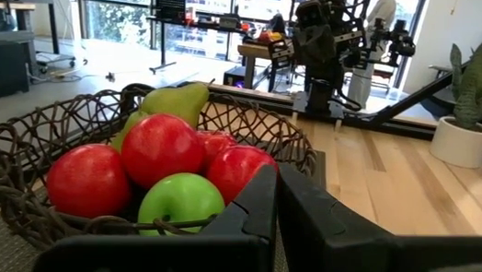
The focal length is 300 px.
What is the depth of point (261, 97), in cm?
77.9
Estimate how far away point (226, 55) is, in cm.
408.1
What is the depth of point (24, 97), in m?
2.881
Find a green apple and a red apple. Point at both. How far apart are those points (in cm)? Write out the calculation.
Green apple: at (184, 199), depth ~ 25.9 cm
Red apple: at (88, 183), depth ~ 28.4 cm
Offset across the image ~ 9.8 cm
Depth offset = 28.4 - 25.9 = 2.5 cm
Total distance = sqrt(offset across the image**2 + depth offset**2) = sqrt(9.8**2 + 2.5**2) = 10.1 cm
